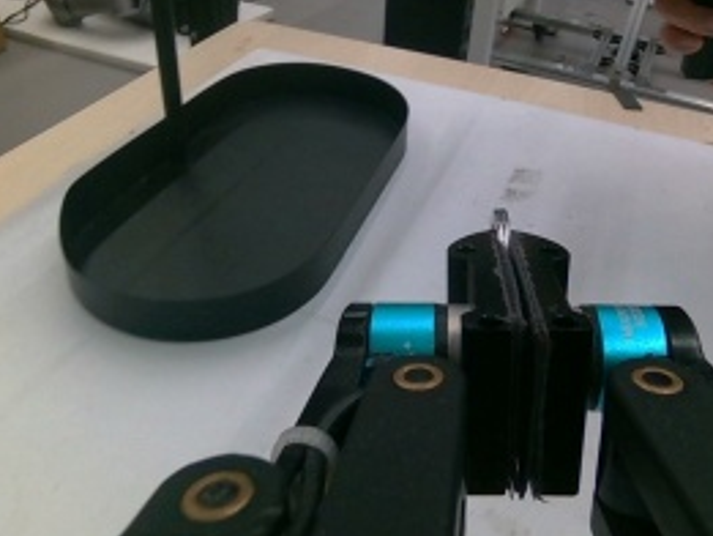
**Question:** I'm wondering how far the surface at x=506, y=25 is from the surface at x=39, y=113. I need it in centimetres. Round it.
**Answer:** About 182 cm

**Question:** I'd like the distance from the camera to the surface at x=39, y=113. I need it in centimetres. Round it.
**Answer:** About 182 cm

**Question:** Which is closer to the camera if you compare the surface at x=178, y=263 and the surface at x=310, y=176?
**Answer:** The surface at x=178, y=263

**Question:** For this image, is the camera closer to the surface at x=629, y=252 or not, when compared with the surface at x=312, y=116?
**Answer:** Yes

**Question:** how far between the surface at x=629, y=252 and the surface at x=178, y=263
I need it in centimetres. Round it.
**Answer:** About 28 cm

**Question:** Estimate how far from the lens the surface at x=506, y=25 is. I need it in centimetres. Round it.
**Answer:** About 253 cm

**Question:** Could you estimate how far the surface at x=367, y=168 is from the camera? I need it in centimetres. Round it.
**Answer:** About 44 cm

